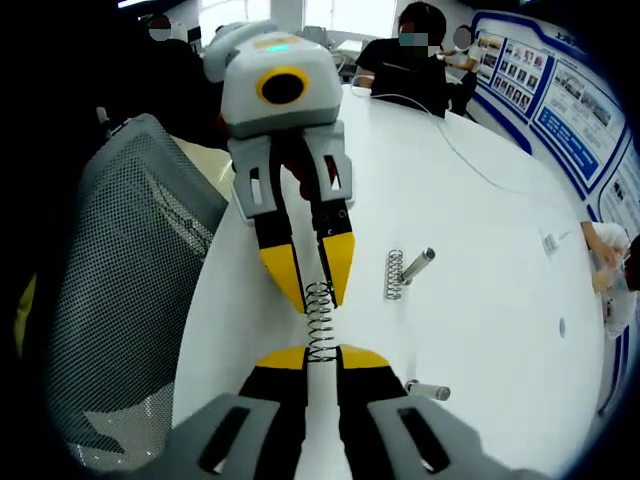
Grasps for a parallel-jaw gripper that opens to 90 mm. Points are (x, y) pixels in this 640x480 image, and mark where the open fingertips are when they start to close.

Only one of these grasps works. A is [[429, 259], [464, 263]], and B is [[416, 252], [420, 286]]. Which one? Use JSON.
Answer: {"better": "B", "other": "misses"}

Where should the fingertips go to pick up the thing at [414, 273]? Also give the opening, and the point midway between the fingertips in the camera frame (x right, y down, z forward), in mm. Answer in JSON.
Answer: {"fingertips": [[414, 253], [420, 284]], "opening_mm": 33, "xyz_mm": [89, 20, 187]}

